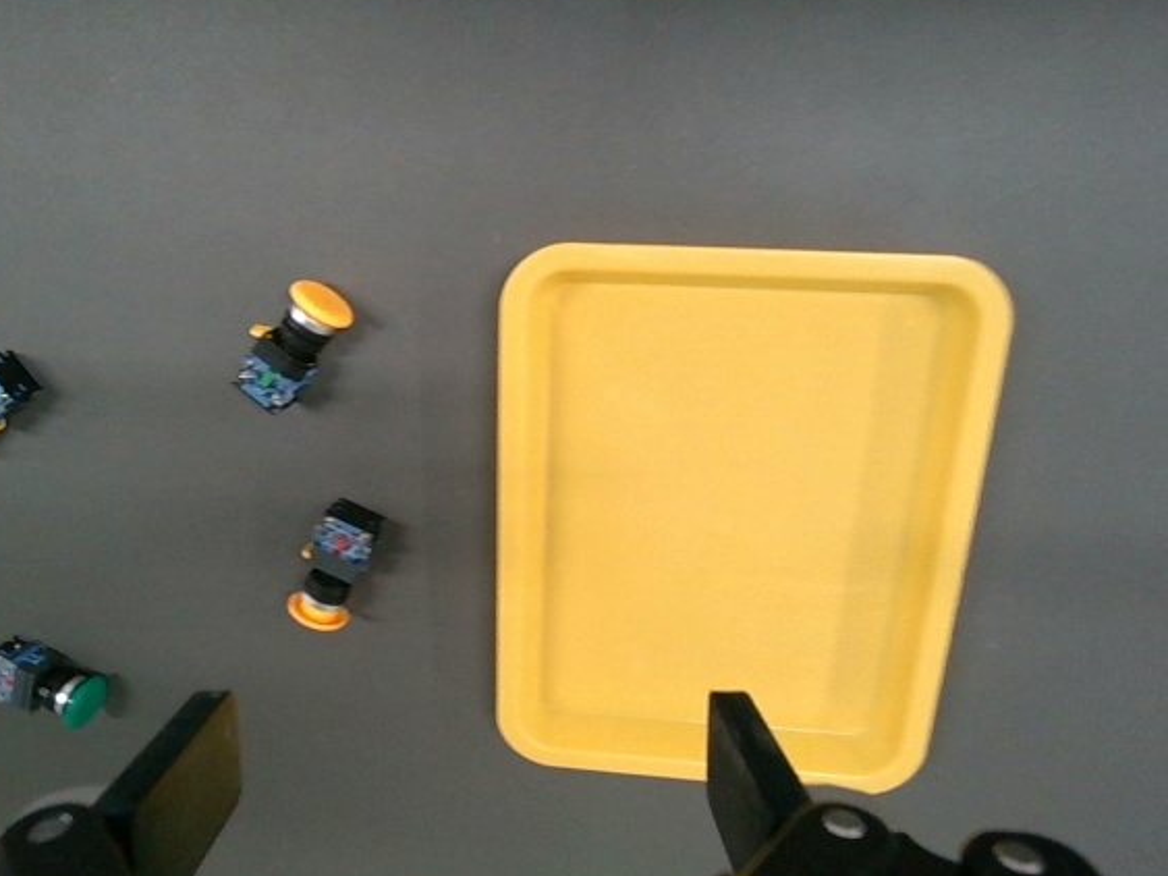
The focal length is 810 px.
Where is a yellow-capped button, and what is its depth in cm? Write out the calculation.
Pixel: (318, 299)
Edge pixels: (291, 289), (353, 319)
Apparent span = sqrt((353 - 291)**2 + (319 - 289)**2) = 69 px
True span ~ 3.8 cm
Distance from the camera = focal length * true span / apparent span = 810 * 3.8 / 69 = 44.6 cm
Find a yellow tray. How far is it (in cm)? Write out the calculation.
Pixel: (745, 434)
Edge pixels: (500, 508), (972, 525)
Apparent span = sqrt((972 - 500)**2 + (525 - 508)**2) = 472 px
True span ~ 26.6 cm
Distance from the camera = focal length * true span / apparent span = 810 * 26.6 / 472 = 45.6 cm
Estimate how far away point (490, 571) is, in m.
0.524
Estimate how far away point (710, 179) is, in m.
0.437
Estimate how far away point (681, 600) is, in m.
0.509
